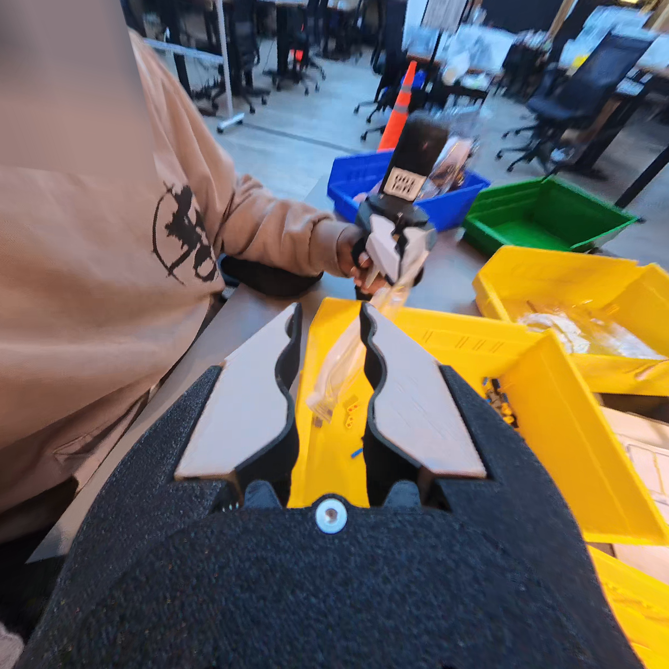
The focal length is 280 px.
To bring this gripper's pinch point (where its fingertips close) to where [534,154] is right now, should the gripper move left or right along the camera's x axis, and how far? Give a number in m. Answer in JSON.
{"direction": "right", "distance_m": 2.167}

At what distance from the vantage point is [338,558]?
0.046 m

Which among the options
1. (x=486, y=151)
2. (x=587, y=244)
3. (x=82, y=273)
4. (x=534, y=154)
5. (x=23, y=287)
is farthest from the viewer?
(x=486, y=151)

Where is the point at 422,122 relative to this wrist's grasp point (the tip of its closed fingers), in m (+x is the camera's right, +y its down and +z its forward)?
(0.083, -0.185, 0.112)

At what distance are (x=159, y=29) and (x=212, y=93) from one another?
0.613 m

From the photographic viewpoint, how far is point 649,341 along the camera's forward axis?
0.467 meters

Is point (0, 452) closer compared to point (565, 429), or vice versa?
point (0, 452)

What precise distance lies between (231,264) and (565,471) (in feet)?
1.703

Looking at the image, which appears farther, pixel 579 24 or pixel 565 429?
pixel 579 24

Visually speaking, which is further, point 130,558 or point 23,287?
point 23,287

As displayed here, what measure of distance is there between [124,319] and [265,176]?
2359mm

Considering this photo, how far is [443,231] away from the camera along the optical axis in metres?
0.662

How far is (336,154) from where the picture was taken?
272.2 centimetres

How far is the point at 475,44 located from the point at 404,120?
0.640 m

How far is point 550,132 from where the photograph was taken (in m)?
3.279

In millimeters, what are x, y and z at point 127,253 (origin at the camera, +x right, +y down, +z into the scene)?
(-203, -80, 276)

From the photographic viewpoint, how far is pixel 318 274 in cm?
44.9

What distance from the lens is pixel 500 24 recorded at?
486.2cm

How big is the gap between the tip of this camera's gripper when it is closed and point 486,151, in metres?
4.343

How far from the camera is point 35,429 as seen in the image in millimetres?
224

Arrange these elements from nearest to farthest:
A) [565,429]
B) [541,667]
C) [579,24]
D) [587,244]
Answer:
[541,667] < [565,429] < [587,244] < [579,24]

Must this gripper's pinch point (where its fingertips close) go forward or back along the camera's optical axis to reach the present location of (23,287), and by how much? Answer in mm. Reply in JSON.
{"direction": "forward", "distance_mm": 45}

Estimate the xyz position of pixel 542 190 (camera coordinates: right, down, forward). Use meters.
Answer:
(0.522, -0.362, 0.704)

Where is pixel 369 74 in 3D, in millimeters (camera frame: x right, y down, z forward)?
(611, -4581, 4950)

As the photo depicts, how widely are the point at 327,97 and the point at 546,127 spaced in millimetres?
2810

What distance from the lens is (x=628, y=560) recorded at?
0.281 m

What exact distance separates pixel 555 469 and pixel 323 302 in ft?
1.020
